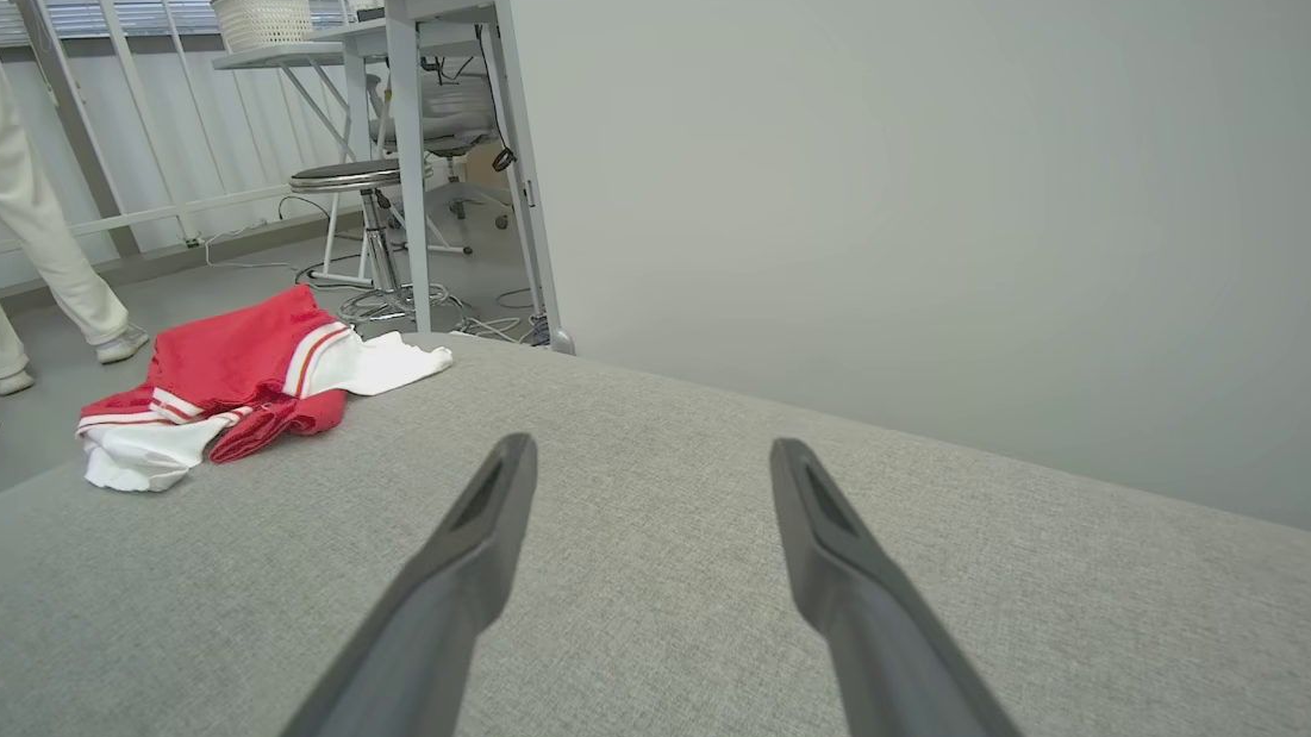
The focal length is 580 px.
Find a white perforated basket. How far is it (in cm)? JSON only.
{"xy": [260, 12], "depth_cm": 161.8}
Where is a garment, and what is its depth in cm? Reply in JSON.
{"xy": [255, 367], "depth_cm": 42.2}
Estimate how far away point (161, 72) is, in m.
2.384
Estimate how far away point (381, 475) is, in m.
0.345
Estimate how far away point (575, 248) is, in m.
0.785
